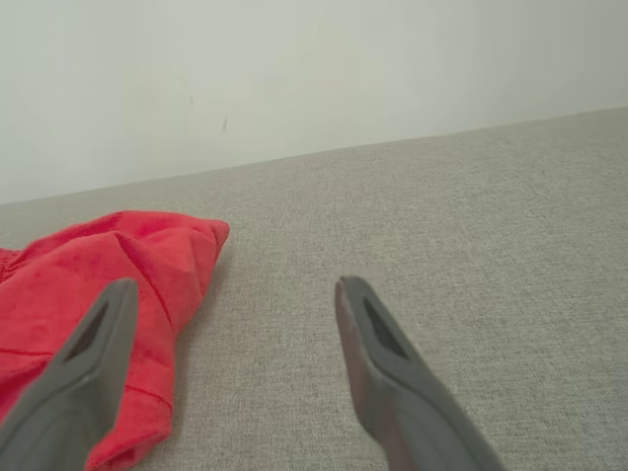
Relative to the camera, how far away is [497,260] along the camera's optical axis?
0.270 metres

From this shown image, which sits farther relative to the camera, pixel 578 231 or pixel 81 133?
pixel 81 133

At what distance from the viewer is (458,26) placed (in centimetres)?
57.7

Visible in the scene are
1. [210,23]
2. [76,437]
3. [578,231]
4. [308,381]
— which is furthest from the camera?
[210,23]

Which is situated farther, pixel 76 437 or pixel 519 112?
pixel 519 112

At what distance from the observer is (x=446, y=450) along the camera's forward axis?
7.0cm

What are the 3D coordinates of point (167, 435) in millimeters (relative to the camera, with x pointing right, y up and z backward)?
(-58, -80, -187)

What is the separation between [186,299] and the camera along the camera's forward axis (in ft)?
0.771

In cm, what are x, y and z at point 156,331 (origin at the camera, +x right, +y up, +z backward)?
(-7.0, -4.3, -21.2)

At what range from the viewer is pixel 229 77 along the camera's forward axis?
0.598 meters

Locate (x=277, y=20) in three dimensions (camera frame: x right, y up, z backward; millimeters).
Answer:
(-42, 238, -570)

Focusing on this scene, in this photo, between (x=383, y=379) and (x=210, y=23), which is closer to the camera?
(x=383, y=379)

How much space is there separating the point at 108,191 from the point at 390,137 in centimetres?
34.3

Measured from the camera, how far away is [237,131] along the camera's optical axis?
0.625 meters

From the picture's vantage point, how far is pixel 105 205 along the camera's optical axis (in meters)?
0.421

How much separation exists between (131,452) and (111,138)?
530 millimetres

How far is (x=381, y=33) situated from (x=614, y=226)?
14.82 inches

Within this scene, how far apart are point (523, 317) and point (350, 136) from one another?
43.0cm

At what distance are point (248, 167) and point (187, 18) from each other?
23.3 centimetres

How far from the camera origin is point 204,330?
24.9 cm

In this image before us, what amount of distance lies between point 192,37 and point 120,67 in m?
0.097

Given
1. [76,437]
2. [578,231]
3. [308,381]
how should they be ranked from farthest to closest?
1. [578,231]
2. [308,381]
3. [76,437]

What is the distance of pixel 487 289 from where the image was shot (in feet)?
0.825
